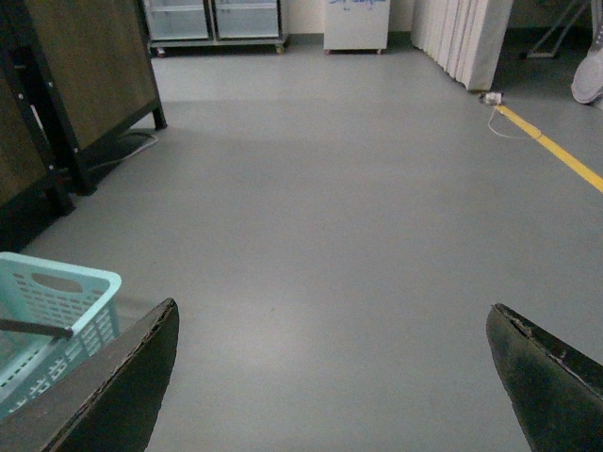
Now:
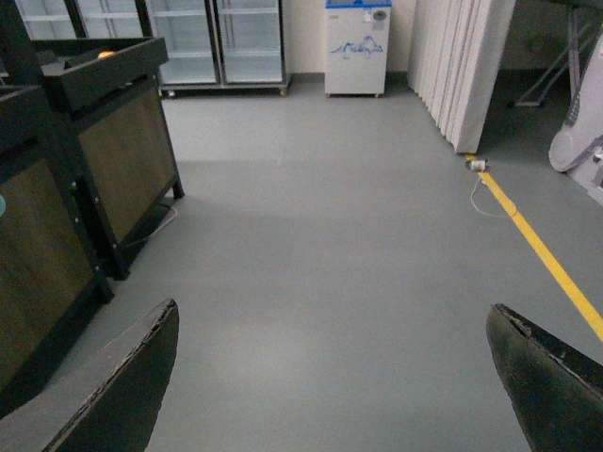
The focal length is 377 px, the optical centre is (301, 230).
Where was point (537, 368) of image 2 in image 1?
on the gripper
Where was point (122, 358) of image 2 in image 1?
on the gripper
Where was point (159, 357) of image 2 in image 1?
on the gripper
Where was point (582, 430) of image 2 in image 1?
on the gripper
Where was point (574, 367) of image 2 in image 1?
on the gripper
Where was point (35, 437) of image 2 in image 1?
on the gripper
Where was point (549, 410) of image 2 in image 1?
on the gripper
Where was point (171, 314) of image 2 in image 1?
on the gripper
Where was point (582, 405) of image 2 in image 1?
on the gripper
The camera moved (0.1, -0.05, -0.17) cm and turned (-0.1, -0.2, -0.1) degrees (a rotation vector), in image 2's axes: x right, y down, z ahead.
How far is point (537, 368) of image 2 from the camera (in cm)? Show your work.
In image 1: it moves with the camera, so can't triangulate
Depth by eye ≈ 8.1 cm
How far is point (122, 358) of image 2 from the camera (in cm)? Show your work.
In image 1: it moves with the camera, so can't triangulate
Depth by eye ≈ 7.4 cm
